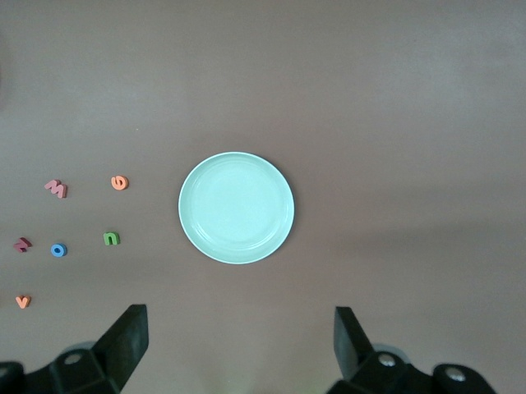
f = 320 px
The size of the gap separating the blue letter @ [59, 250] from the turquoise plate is 23.6 cm.
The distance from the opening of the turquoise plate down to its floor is 1.7 cm.
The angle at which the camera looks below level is 78 degrees.
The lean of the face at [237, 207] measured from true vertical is 90 degrees.
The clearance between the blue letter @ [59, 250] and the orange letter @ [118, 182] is 15.3 cm.
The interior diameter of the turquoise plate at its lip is 18.7 cm.
